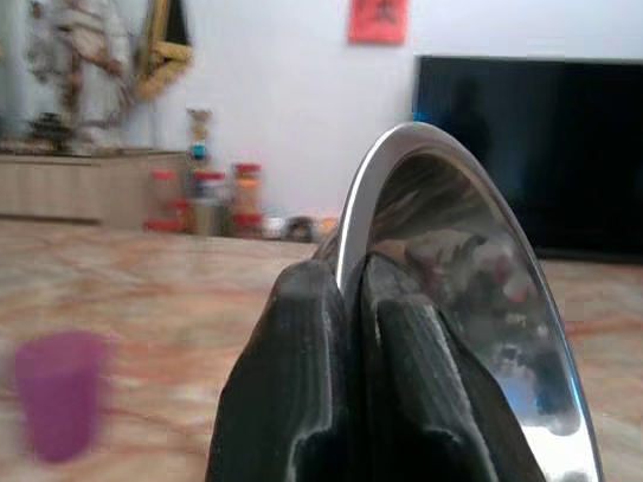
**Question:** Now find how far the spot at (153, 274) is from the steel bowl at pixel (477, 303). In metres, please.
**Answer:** approx. 0.708 m

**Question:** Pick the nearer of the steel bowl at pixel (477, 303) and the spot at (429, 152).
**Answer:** the spot at (429, 152)

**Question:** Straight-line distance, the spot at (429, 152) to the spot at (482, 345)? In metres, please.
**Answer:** approx. 0.097 m

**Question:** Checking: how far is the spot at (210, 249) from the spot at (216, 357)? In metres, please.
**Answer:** approx. 0.508 m

